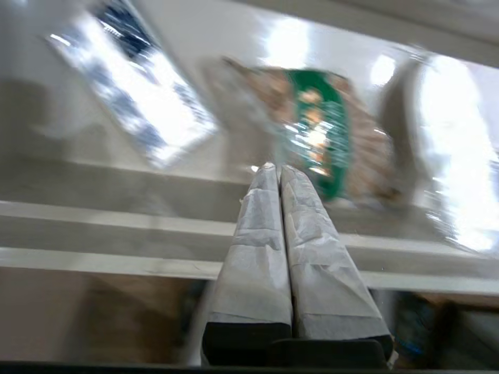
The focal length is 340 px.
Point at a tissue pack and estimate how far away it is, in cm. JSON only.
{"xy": [136, 105], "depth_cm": 41.3}
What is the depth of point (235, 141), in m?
0.48
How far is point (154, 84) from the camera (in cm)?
41.0
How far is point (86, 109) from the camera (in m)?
0.44
